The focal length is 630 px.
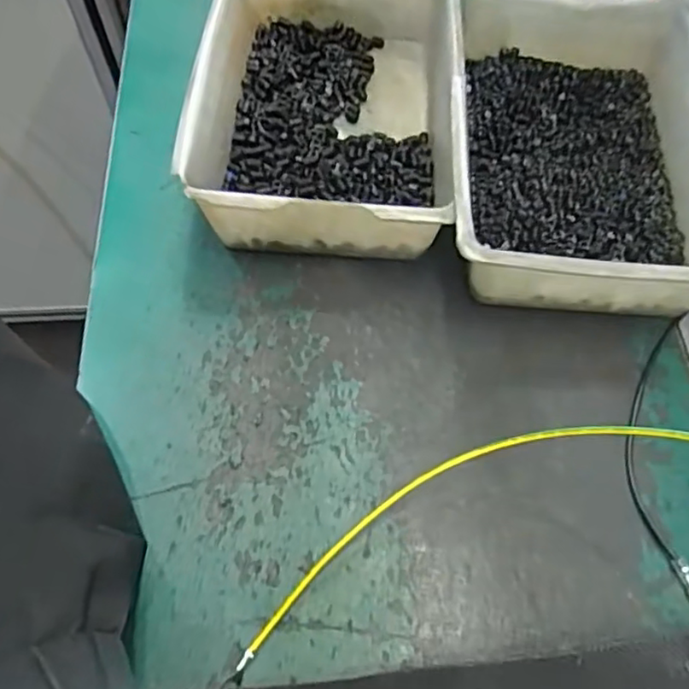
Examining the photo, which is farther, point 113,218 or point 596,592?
point 113,218

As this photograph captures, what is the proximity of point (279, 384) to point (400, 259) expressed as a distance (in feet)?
0.31

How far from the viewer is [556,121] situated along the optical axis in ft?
1.23

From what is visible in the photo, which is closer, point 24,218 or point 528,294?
point 528,294

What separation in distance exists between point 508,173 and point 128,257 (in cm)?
21.1

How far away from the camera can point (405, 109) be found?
0.41 m

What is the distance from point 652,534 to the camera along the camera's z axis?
0.868 feet

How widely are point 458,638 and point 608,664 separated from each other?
5.7 cm

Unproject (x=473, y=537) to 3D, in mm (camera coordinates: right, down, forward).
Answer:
(56, 84, 269)

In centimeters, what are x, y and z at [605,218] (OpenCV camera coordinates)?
(14.0, -6.7, 33.4)

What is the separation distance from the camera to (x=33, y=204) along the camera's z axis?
77.6 centimetres

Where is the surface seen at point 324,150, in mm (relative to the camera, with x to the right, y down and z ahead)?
(-10, -107, 358)

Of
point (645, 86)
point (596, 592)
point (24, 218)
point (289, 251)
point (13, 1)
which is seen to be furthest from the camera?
point (24, 218)

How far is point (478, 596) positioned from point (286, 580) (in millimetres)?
81

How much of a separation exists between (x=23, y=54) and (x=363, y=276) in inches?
21.28

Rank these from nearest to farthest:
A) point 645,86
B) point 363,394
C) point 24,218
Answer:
point 363,394 → point 645,86 → point 24,218

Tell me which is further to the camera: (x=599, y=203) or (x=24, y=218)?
(x=24, y=218)

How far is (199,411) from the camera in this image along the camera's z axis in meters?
0.30

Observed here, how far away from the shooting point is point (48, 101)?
28.45 inches

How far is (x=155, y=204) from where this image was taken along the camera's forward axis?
1.226ft

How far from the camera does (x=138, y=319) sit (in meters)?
0.33

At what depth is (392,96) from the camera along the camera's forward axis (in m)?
0.42

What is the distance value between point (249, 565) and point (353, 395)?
0.298 ft
